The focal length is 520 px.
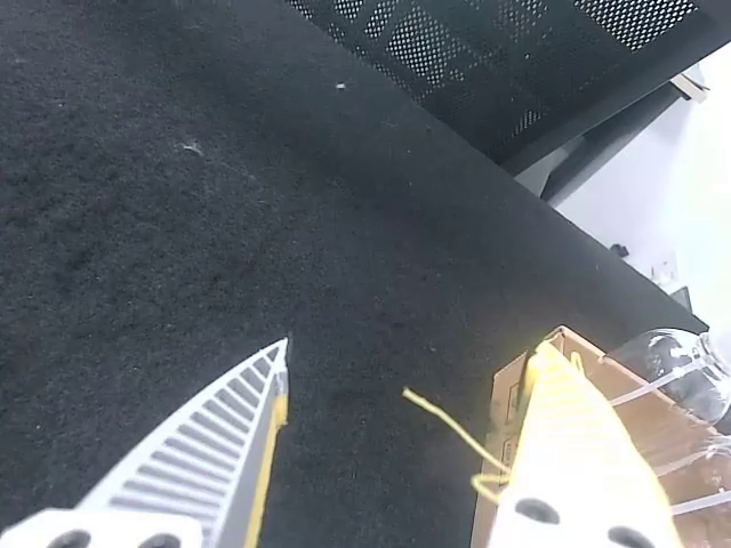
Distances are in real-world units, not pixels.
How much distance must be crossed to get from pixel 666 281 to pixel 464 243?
4.985 feet

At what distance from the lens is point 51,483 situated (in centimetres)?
16.2

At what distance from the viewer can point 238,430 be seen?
0.099 m

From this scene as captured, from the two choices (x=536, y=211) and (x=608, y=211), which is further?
(x=608, y=211)

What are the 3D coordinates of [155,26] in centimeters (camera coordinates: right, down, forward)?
(-11.8, -14.6, 31.7)

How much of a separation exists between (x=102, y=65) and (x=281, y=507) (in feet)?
0.779

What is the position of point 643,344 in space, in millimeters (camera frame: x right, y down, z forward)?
(121, 31, 215)

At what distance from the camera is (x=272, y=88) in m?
0.337

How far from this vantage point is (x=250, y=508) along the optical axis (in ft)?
0.302

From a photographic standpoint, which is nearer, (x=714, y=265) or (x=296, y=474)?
(x=296, y=474)

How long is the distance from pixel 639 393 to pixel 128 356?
0.205 meters

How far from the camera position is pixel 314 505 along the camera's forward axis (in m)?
0.196

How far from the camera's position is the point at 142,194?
0.240m

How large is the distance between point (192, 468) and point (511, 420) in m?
0.188

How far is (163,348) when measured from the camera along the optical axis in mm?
203

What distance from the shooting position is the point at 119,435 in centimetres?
17.9

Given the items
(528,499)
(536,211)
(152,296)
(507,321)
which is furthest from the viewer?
(536,211)

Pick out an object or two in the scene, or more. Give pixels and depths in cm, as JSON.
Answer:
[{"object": "tabletop", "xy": [173, 171], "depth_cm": 25.7}]
